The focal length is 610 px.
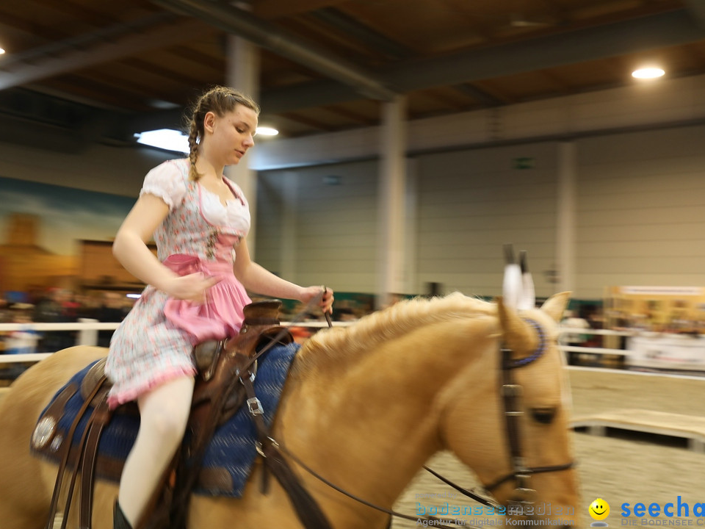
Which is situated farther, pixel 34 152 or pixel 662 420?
pixel 34 152

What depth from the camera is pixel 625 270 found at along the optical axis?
13.4m

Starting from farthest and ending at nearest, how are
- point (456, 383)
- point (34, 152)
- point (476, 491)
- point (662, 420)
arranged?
point (34, 152)
point (662, 420)
point (476, 491)
point (456, 383)

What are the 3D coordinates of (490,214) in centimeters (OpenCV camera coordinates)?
(350, -126, 1544)

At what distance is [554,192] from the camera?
14459 mm

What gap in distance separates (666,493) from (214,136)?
3635 millimetres

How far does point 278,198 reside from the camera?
19465 millimetres

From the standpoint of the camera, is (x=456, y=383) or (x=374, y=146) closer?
(x=456, y=383)

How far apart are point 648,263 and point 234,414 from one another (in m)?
13.4

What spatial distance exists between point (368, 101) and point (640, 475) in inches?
469

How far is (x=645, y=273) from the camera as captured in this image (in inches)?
517

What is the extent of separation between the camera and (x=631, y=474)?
13.9 ft

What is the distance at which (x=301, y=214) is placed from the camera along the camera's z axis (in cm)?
1909

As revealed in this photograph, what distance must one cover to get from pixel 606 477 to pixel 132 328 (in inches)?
143

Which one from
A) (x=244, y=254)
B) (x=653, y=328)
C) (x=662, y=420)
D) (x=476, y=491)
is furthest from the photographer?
(x=653, y=328)

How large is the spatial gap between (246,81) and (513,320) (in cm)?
887

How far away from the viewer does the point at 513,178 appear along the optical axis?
15.1 meters

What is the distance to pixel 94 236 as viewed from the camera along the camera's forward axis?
619 inches

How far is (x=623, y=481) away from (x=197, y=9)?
24.5 ft

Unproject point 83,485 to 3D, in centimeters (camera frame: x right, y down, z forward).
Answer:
(-74, 61, 168)

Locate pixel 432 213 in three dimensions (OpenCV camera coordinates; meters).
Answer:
(2.18, -1.38, 16.43)

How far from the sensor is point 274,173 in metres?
19.5

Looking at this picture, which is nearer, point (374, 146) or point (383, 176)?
point (383, 176)
